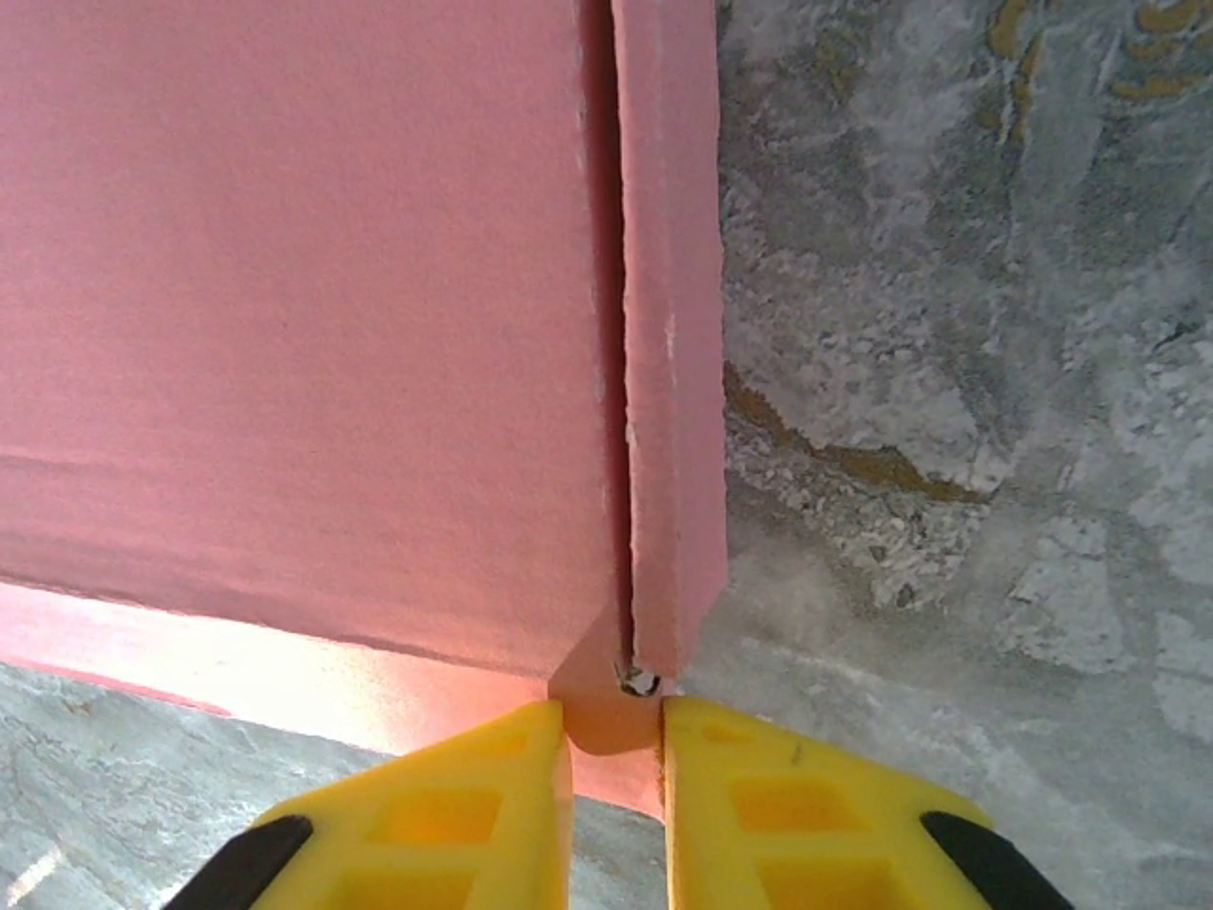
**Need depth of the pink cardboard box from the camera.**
Around 0.084 meters.

